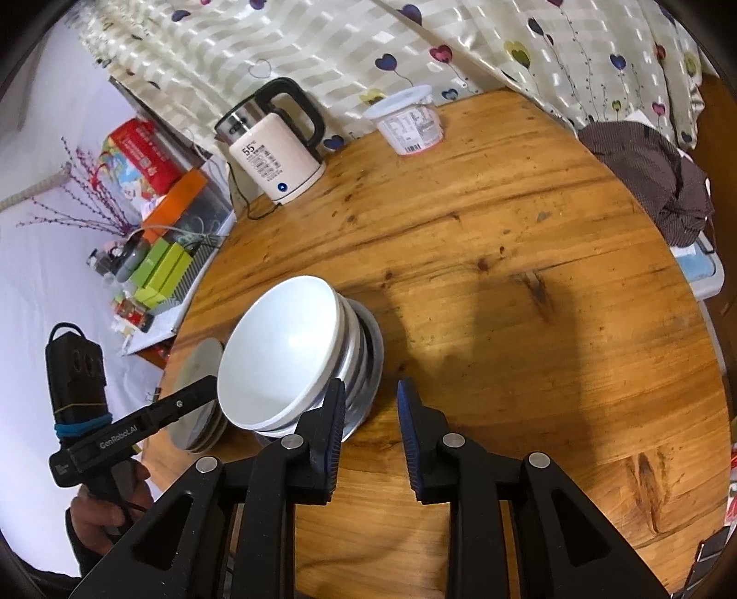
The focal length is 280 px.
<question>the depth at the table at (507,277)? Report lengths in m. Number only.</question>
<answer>0.198</answer>
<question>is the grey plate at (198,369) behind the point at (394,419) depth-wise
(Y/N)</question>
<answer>Y</answer>
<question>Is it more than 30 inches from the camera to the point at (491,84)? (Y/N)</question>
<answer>N</answer>
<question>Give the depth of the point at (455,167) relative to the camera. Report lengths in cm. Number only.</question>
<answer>31.4</answer>
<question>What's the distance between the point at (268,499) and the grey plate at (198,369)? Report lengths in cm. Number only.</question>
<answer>33.5</answer>
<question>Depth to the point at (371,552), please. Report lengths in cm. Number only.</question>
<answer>13.6</answer>
